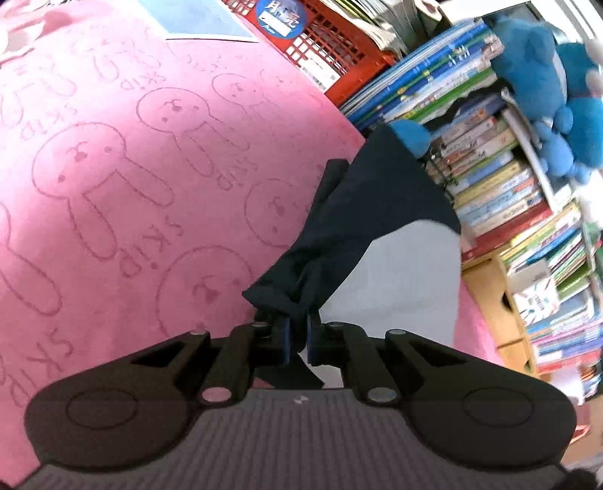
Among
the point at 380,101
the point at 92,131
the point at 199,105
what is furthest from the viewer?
the point at 380,101

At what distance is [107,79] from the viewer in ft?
0.524

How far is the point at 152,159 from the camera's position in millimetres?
166

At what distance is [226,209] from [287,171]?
0.078 m

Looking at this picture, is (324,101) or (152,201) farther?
(324,101)

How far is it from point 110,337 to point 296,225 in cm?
15.6

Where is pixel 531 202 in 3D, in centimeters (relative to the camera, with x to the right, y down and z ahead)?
(34.6, -6.0, 30.7)

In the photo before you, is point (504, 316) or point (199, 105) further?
point (504, 316)

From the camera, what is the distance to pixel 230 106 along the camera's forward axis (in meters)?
0.230

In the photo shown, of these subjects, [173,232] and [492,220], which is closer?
[173,232]

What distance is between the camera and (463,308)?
0.380 m

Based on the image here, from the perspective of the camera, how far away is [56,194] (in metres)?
0.118

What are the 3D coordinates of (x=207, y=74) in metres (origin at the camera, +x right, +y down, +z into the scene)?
(-0.085, -0.163, 0.228)

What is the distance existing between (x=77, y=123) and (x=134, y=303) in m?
0.130

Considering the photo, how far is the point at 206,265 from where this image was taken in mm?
164

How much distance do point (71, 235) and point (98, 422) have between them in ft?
0.389

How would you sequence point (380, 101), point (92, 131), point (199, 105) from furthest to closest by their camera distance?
point (380, 101)
point (199, 105)
point (92, 131)

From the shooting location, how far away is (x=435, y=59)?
0.260 meters

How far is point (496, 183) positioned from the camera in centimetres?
32.4

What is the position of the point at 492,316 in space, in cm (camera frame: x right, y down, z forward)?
(36.4, 13.5, 42.2)

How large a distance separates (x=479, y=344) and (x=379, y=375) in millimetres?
454

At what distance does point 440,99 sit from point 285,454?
38.4 cm

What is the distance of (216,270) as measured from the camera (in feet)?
0.548
